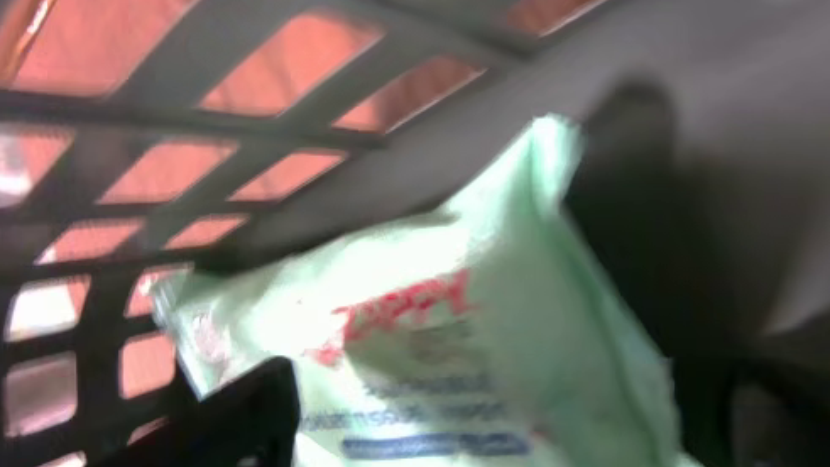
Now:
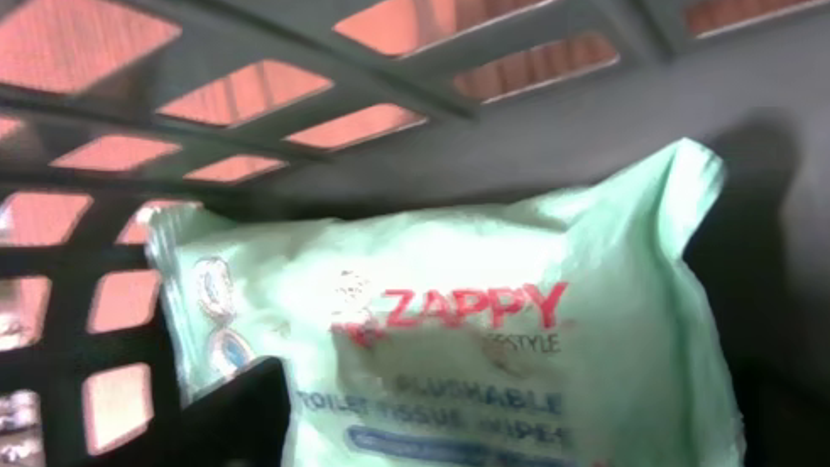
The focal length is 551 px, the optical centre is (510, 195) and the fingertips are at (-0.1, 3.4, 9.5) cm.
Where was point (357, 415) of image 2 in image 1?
[344, 428]
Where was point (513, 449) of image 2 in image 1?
[468, 431]
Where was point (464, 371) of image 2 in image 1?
[410, 368]
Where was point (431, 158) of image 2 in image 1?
[364, 187]
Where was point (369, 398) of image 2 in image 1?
[348, 411]
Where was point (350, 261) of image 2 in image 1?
[302, 290]
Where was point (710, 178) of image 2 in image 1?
[569, 144]
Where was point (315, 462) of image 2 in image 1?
out of view
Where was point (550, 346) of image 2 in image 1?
[466, 330]
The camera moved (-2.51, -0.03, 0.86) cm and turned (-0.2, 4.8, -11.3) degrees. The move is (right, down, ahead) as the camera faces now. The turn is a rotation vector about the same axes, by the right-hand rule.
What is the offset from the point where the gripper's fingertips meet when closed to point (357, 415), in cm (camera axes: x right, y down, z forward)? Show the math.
Match in image 1: (344, 428)
Lens distortion: small
Without the rotation = (344, 428) rotated by (0.2, -4.8, 11.3) degrees = (249, 391)
Parallax in x = 249 - 357 = -108 px
Pixels from centre = 249 - 510 = -261 px
Depth = (focal length × move right - pixels from centre × move ahead) / parallax = (551 × (-2.51) - (-261) × 0.86) / (-108) = (-1383.01 - (-224.46)) / (-108) = -1158.55 / (-108) = 10.7 cm
Right of the camera = (x - centre x) × depth / focal length = (357 - 510) × 10.7 / 551 = -3.0 cm
Down from the camera = (y - centre y) × depth / focal length = (415 - 195) × 10.7 / 551 = 4.3 cm
Offset = (right, down, depth) - fingertips = (-3.0, 4.3, 10.7) - (-0.1, 3.4, 9.5) = (-2.9, 0.9, 1.2) cm
Between the fingers? maybe
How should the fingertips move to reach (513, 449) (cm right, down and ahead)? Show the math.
Match in image 1: (468, 431)
Lens distortion: small
Without the rotation = (468, 431) rotated by (0.2, -4.8, 11.3) degrees = (376, 414)
Parallax in x = 376 - 513 = -137 px
Pixels from centre = 376 - 510 = -134 px
Depth = (focal length × move right - pixels from centre × move ahead) / parallax = (551 × (-2.51) - (-134) × 0.86) / (-137) = (-1383.01 - (-115.24)) / (-137) = -1267.77 / (-137) = 9.3 cm
Right of the camera = (x - centre x) × depth / focal length = (513 - 510) × 9.3 / 551 = 0.1 cm
Down from the camera = (y - centre y) × depth / focal length = (449 - 195) × 9.3 / 551 = 4.3 cm
Offset = (right, down, depth) - fingertips = (0.1, 4.3, 9.3) - (-0.1, 3.4, 9.5) = (0.2, 0.9, -0.2) cm
Between the fingers? yes
